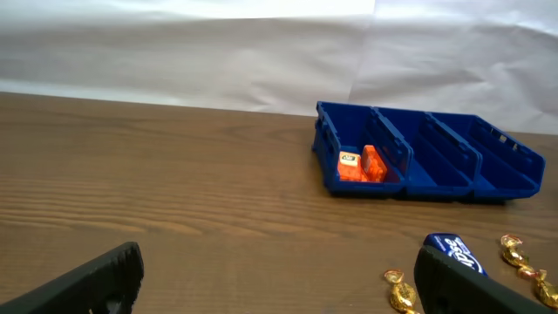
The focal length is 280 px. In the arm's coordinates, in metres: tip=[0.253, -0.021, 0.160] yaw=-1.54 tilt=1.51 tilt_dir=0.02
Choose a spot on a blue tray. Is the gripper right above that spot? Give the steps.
Blue tray: pixel (452, 158)
Spot straight below the gripper: below the image
Offset right in the image ≈ 0.261 m
Offset up in the image ≈ 0.309 m
Image right, in the arm's axes = (cos(yaw), sin(yaw)) = (cos(-1.54), sin(-1.54)) = (0.031, -1.000)
Image up, in the arm's axes = (-sin(yaw), cos(yaw)) = (1.000, 0.031)
Move = offset right · image right + offset up · image up = 0.261 · (0.031, -1.000) + 0.309 · (1.000, 0.031) = (0.317, -0.251) m
New position = tip + move = (0.253, -0.021) + (0.317, -0.251) = (0.570, -0.272) m
Distance to move = √(0.317² + (-0.251)²) = 0.404 m
Lined up (within 0.02 m)? 0.404 ≥ 0.02, so no
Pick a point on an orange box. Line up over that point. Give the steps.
Orange box: pixel (375, 168)
Spot straight below the gripper: below the image
Offset right in the image ≈ 0.140 m
Offset up in the image ≈ 0.273 m
Image right, in the arm's axes = (cos(yaw), sin(yaw)) = (cos(-1.54), sin(-1.54)) = (0.031, -1.000)
Image up, in the arm's axes = (-sin(yaw), cos(yaw)) = (1.000, 0.031)
Move = offset right · image right + offset up · image up = 0.140 · (0.031, -1.000) + 0.273 · (1.000, 0.031) = (0.277, -0.132) m
New position = tip + move = (0.253, -0.021) + (0.277, -0.132) = (0.530, -0.153) m
Distance to move = √(0.277² + (-0.132)²) = 0.307 m
Already lined up (within 0.02 m)? 0.307 ≥ 0.02, so no
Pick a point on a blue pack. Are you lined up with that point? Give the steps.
Blue pack: pixel (446, 242)
Spot straight below the gripper: below the image
Offset right in the image ≈ 0.199 m
Offset up in the image ≈ 0.165 m
Image right, in the arm's axes = (cos(yaw), sin(yaw)) = (cos(-1.54), sin(-1.54)) = (0.031, -1.000)
Image up, in the arm's axes = (-sin(yaw), cos(yaw)) = (1.000, 0.031)
Move = offset right · image right + offset up · image up = 0.199 · (0.031, -1.000) + 0.165 · (1.000, 0.031) = (0.171, -0.194) m
New position = tip + move = (0.253, -0.021) + (0.171, -0.194) = (0.424, -0.215) m
Distance to move = √(0.171² + (-0.194)²) = 0.259 m
Lined up (within 0.02 m)? 0.259 ≥ 0.02, so no
